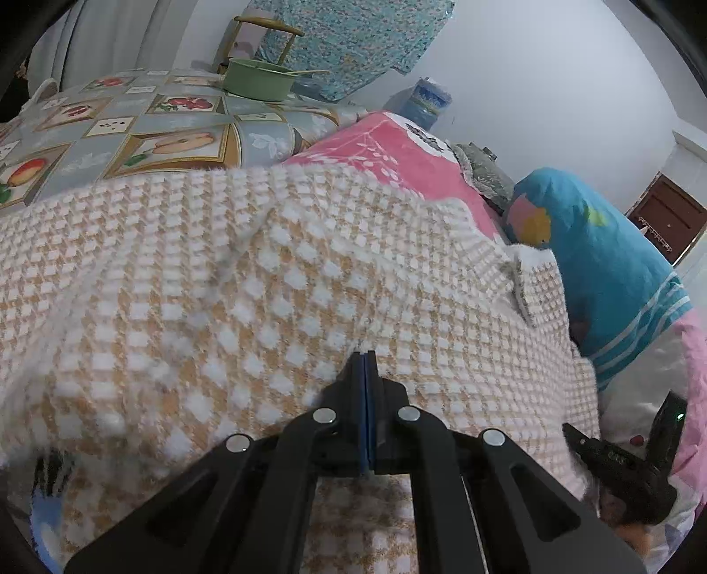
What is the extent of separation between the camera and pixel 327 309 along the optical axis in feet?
0.364

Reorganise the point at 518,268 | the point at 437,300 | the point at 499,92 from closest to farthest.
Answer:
the point at 437,300
the point at 518,268
the point at 499,92

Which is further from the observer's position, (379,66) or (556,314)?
(379,66)

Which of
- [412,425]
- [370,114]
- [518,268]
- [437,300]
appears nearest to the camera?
[412,425]

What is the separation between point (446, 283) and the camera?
0.174m

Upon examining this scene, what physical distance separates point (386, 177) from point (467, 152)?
409 millimetres

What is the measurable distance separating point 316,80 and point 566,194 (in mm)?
1697

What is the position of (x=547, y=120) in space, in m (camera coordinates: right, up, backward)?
(1.195, 1.071, -1.089)

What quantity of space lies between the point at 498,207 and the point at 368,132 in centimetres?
30.2

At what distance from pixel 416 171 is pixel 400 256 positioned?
0.703 feet

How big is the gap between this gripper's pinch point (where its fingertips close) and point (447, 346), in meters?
0.055

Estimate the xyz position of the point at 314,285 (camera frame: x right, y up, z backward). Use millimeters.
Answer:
(-16, 4, -112)

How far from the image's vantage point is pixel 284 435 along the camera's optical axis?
6.2cm

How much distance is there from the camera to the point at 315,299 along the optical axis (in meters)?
0.110

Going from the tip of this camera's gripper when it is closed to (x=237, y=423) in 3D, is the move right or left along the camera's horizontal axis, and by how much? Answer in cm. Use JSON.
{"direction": "left", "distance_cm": 3.5}

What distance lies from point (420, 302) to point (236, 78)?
0.500 metres

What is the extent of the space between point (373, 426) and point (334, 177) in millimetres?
154

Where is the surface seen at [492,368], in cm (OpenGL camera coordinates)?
(8.8, -4.7, -15.2)

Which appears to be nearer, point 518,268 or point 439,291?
point 439,291

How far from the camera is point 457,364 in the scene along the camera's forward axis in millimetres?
139

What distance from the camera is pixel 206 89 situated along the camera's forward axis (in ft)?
1.067

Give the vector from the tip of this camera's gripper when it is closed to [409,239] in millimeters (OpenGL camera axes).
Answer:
(39, 72, -50)

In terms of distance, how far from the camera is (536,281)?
23.6cm

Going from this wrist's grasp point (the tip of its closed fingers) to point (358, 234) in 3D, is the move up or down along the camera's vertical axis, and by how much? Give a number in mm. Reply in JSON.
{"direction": "up", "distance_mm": 70}

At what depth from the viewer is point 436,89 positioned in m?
1.204

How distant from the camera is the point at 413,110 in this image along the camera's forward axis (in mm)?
1290

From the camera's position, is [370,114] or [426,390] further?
[370,114]
